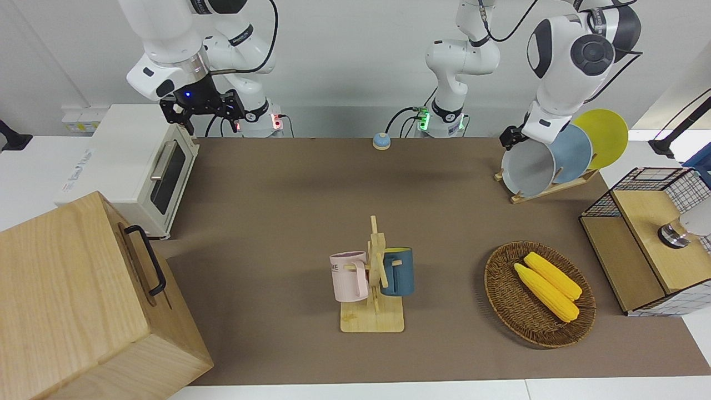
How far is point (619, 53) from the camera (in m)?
0.63
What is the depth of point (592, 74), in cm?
57.5
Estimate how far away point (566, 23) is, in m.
0.62
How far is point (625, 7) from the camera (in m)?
0.62
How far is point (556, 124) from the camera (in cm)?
69.5
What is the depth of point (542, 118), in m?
0.70
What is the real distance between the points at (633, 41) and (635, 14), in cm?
4.7
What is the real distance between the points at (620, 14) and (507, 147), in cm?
34.7
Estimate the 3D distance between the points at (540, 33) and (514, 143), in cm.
27.2
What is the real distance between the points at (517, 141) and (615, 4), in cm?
31.4
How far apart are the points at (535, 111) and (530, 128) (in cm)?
3.6
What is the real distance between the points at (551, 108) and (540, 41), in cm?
12.7
